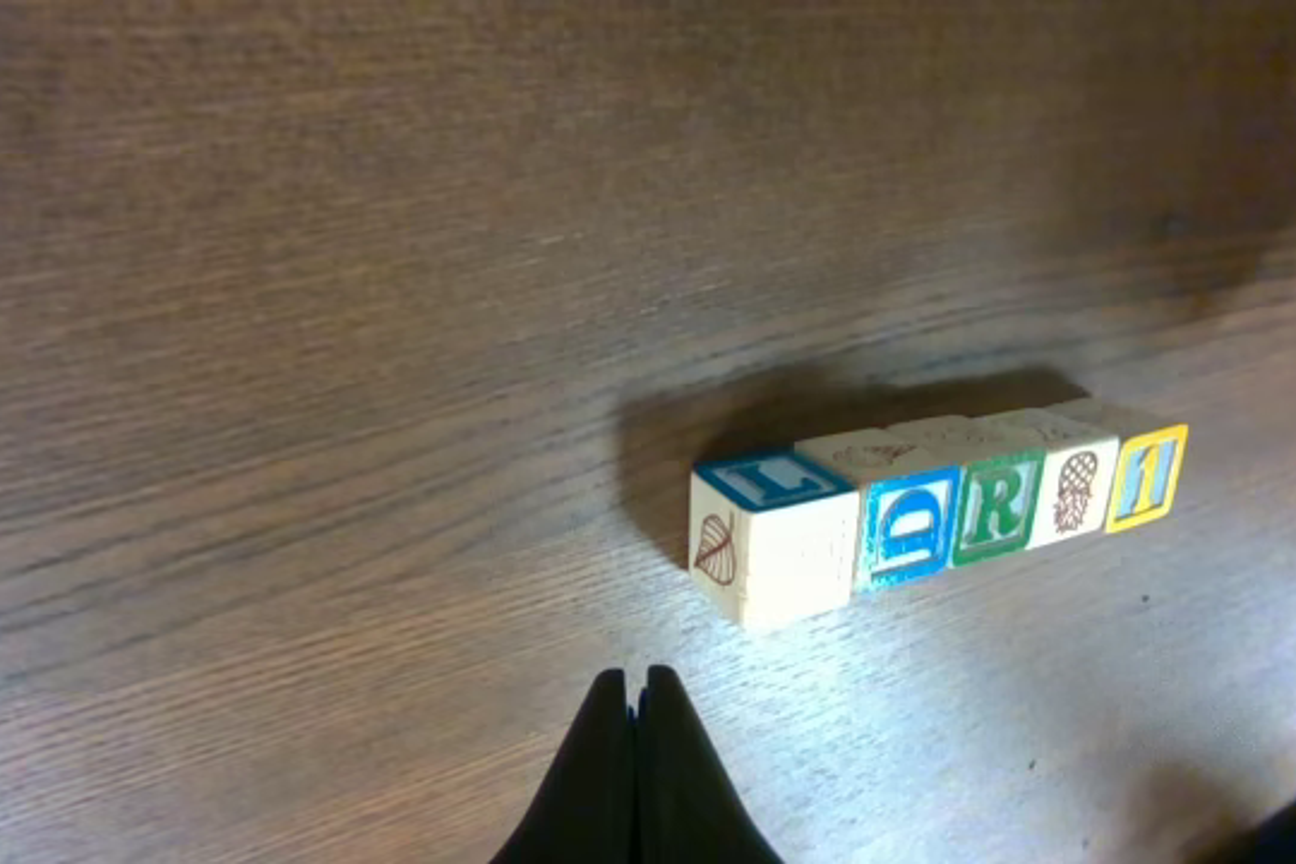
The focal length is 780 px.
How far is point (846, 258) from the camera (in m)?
0.195
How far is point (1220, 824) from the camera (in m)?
0.411
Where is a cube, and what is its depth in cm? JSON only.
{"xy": [771, 505], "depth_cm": 17.3}
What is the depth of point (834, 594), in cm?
18.6
